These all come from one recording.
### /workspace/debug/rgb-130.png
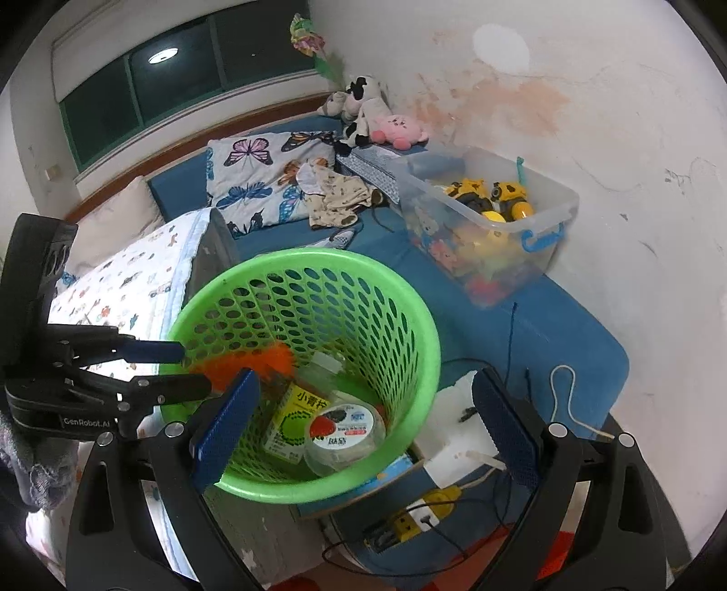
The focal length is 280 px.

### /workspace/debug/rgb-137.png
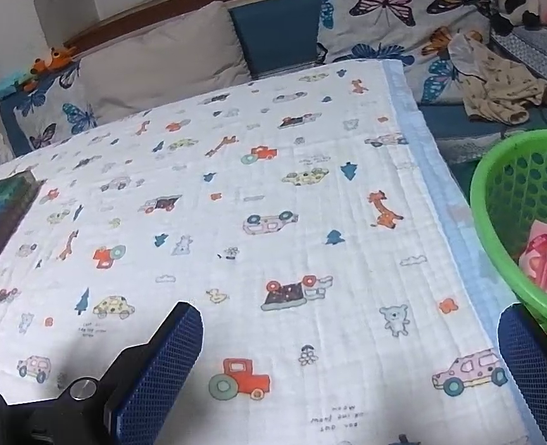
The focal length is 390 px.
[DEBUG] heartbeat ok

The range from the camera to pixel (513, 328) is 9 centimetres.
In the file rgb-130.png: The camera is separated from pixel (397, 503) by 35 centimetres.
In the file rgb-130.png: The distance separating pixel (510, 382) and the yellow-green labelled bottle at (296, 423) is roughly 40 centimetres.
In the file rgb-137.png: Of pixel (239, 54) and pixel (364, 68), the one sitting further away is pixel (239, 54).
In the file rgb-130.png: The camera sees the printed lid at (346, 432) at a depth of 28 centimetres.
